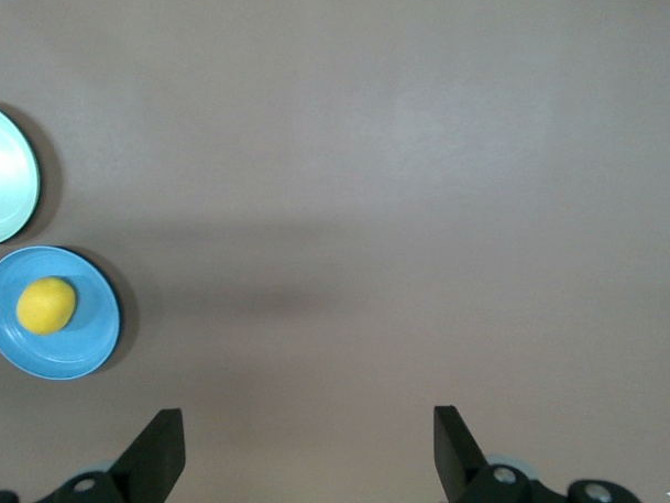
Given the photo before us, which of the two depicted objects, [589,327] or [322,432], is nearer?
[589,327]

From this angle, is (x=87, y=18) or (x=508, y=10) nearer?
(x=508, y=10)

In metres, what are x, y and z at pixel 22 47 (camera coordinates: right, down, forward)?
(-0.411, -0.268, 0.563)

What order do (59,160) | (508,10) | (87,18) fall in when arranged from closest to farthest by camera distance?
(508,10) < (87,18) < (59,160)

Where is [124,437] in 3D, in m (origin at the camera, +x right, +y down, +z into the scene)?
(-0.330, 0.292, 0.661)

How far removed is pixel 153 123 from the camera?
570mm

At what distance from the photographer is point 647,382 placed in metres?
0.588

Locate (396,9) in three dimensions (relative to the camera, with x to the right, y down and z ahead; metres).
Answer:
(0.076, -0.298, 0.523)

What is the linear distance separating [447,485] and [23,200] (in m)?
0.670

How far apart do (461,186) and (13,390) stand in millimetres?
739

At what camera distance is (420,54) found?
531mm

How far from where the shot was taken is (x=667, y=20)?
505 millimetres

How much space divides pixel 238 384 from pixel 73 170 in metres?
0.382

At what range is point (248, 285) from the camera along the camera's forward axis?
0.601 m

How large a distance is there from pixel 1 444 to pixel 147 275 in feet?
1.281

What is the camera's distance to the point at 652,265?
0.558 metres

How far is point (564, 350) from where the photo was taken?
0.587 metres

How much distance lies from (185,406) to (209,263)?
22.9 centimetres

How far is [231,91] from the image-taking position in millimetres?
555

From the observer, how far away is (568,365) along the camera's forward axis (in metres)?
0.591

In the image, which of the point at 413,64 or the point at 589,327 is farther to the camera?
the point at 589,327

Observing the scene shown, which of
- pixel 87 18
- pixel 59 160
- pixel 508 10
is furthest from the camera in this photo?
pixel 59 160

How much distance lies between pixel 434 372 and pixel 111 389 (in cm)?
48.7
